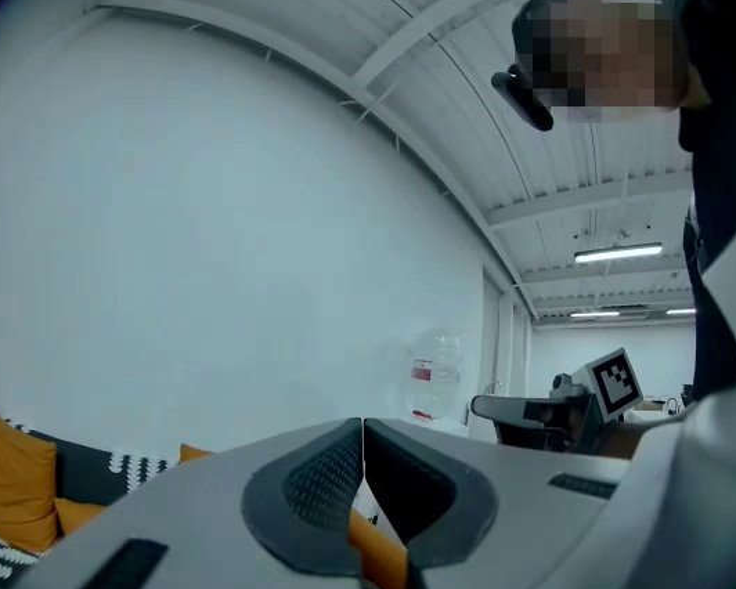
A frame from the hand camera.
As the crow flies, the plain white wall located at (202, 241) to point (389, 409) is 111.6 cm.
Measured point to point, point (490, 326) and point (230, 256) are 281.4 cm apart.
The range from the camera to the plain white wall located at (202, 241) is 57.2 cm.
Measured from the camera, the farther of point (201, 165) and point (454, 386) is point (454, 386).
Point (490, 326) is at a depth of 247.3 cm.
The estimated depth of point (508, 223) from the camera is 178.2 cm.
